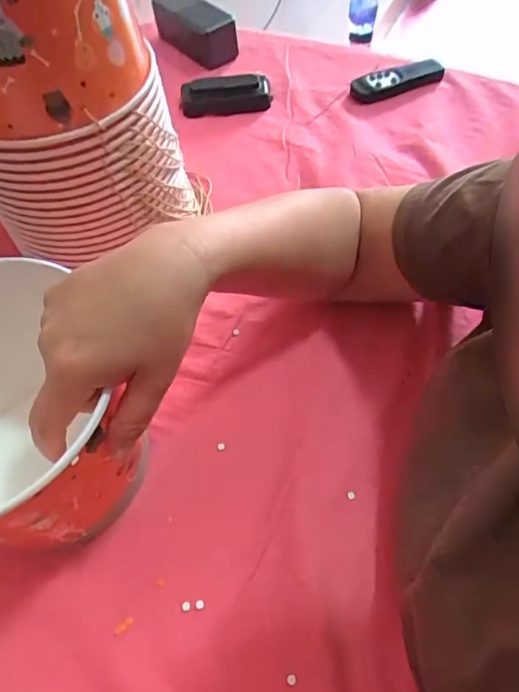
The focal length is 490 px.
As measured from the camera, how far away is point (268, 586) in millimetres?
324

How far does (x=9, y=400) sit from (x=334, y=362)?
0.250 meters

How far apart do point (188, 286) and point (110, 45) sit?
0.585 ft

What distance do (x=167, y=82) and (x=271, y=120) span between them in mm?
160

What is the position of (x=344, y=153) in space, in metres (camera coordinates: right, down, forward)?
(0.093, -0.210, 0.538)

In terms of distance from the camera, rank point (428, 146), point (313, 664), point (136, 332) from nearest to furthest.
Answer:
point (136, 332) → point (313, 664) → point (428, 146)

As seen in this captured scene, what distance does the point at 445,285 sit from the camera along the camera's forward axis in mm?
340

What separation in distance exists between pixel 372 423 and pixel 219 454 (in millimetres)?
117

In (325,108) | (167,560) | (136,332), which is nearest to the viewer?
(136,332)

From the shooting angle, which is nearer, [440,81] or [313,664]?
[313,664]

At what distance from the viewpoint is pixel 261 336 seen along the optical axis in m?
0.423

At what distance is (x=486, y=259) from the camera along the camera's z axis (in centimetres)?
32.4

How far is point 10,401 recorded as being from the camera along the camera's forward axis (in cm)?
36.9

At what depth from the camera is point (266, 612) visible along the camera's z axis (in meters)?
0.315

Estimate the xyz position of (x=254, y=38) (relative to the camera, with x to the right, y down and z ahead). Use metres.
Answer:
(-0.007, -0.437, 0.701)

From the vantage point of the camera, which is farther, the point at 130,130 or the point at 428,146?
the point at 428,146

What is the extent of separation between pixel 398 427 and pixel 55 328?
24.5 centimetres

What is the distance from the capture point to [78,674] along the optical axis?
0.976 ft

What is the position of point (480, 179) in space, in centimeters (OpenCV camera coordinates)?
(14.1, -10.6, 31.5)

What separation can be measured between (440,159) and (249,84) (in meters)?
0.251

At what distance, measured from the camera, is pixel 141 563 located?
33.4 cm

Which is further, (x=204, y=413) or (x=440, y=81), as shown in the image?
(x=440, y=81)

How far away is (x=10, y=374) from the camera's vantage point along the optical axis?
36.4 centimetres
